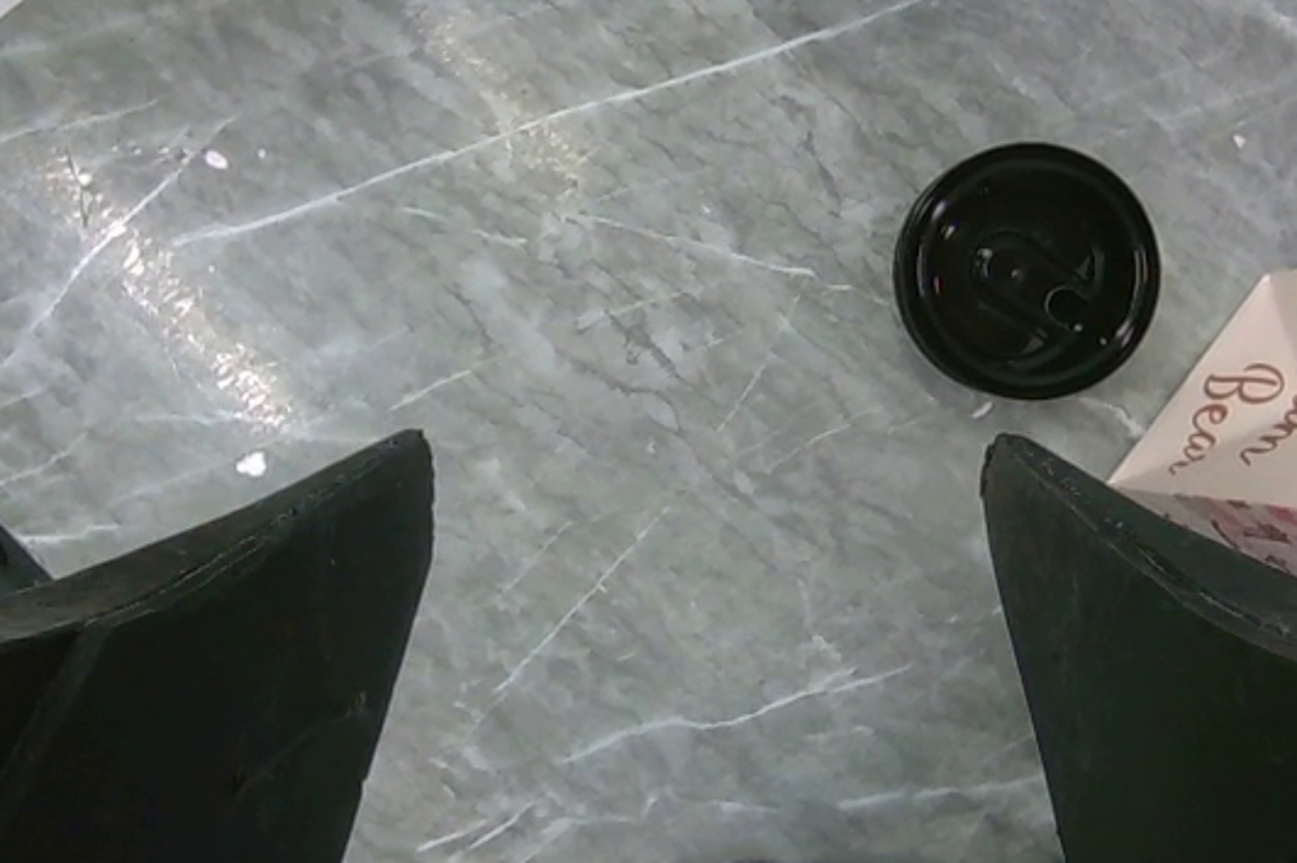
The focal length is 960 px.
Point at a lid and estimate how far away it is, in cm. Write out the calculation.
Location: (1030, 269)
Edges: (893, 273), (1159, 273)
Size in the image = 1159 - 893 = 266 px
True size: about 9.2 cm
Distance from the camera = focal length * true size / size in the image = 960 * 9.2 / 266 = 33.2 cm
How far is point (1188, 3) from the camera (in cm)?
38.5
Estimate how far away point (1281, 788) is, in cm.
6.8
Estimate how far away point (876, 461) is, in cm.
36.0
